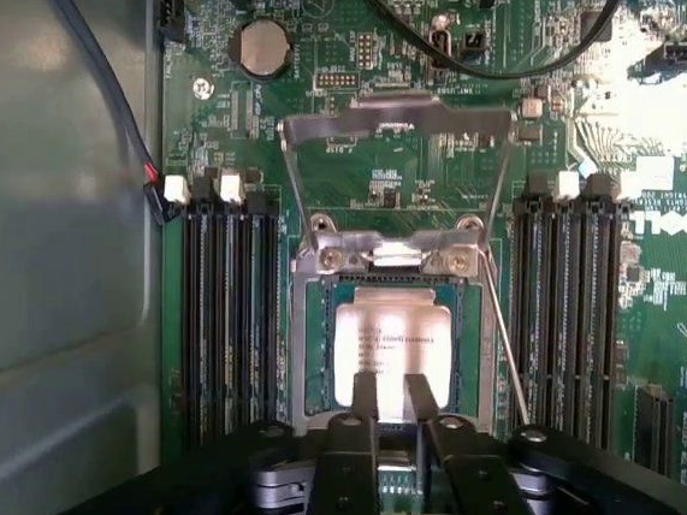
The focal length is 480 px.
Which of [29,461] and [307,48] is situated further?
[307,48]

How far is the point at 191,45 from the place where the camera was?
186 millimetres

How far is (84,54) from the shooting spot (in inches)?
5.64

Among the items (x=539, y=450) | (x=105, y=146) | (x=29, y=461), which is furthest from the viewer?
(x=105, y=146)

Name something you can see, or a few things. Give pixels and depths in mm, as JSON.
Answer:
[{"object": "socket", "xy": [309, 362], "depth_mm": 182}, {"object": "cpu", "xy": [392, 343], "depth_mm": 174}, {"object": "green motherboard", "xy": [367, 49], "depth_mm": 179}]

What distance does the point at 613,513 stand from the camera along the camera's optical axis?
0.082 m

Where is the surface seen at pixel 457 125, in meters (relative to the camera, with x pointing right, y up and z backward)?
(0.030, 0.035, -0.123)

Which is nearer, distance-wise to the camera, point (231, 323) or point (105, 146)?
point (105, 146)

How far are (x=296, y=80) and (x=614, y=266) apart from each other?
13.8cm

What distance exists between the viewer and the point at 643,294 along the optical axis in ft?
0.567

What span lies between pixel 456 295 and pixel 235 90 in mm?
115

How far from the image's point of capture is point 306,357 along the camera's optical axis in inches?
7.16

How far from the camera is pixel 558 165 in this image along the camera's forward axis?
17.4cm

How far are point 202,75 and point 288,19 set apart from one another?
0.130ft

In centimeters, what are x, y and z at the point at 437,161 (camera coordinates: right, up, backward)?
(3.5, 3.6, -17.8)

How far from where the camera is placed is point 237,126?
7.28 inches

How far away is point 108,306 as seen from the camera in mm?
159

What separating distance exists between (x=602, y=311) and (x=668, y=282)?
0.090ft
